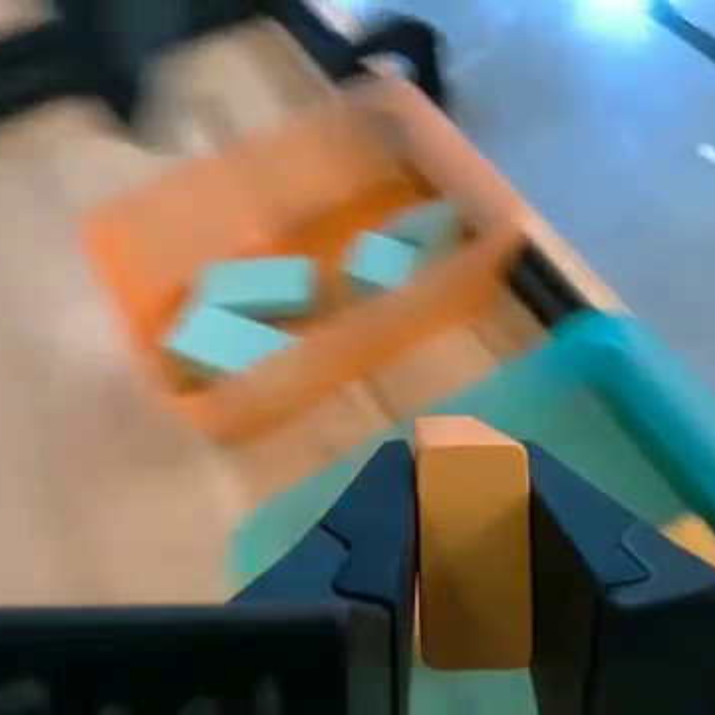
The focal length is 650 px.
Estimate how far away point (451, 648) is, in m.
0.081
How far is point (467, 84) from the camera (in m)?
1.760
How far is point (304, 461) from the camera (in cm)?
31.8
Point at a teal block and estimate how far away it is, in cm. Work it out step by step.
Position in the image: (380, 265)
Endpoints: (366, 292), (393, 239)
Size in pixels = √((393 − 366)² + (292 − 239)²) = 59 px
Real size ≈ 3.2 cm
Distance = focal length × real size ÷ size in pixels = 650 × 3.2 ÷ 59 = 35.3 cm
